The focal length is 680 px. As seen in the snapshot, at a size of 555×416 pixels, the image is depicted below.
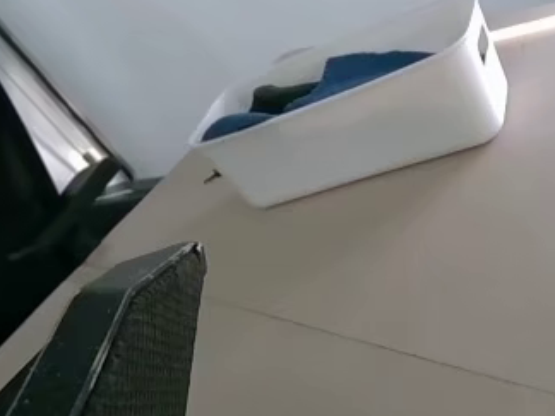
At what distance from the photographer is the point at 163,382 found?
3.24 inches

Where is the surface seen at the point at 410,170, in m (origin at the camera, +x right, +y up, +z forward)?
(0.102, 0.029, 0.511)

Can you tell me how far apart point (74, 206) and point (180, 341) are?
3.398ft

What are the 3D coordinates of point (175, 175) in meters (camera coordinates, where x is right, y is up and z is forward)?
(-0.117, 0.038, 0.805)

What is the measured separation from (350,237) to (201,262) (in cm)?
39.4

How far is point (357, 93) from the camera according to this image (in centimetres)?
45.5

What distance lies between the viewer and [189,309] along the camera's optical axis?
0.315 feet

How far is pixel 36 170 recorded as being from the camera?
1207mm

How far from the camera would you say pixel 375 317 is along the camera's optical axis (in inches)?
16.04

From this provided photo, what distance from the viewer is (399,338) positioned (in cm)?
38.1

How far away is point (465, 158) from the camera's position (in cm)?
47.9

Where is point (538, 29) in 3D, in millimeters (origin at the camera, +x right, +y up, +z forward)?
(235, 160, 589)

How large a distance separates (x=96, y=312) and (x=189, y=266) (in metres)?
0.024

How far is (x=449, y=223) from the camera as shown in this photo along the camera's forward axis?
0.433 meters

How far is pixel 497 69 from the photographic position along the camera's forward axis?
0.498 meters
